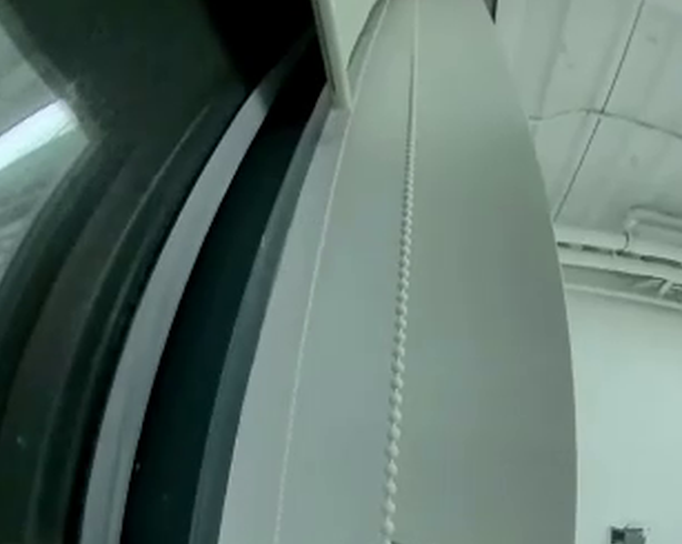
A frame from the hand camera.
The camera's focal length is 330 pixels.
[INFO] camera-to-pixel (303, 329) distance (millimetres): 264
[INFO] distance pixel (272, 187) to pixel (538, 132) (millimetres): 1757
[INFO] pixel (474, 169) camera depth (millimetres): 335
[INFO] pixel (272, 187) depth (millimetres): 300
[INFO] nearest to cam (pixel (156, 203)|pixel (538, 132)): pixel (156, 203)
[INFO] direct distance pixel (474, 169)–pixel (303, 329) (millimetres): 232
